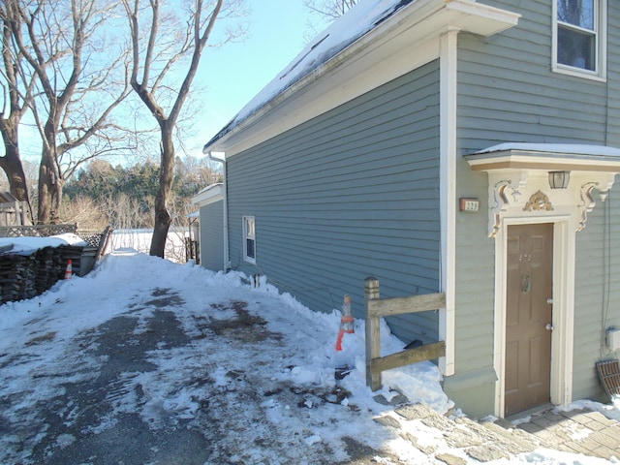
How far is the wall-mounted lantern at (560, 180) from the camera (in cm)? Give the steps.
Edges: (548, 180), (569, 180)
Actual span ≈ 23.2 cm
Span in the image = 569 - 548 = 21 px
Focal length ≈ 400 px
Depth = focal length × actual span / span in the image = 400 × 23.2 / 21 = 441.9 cm
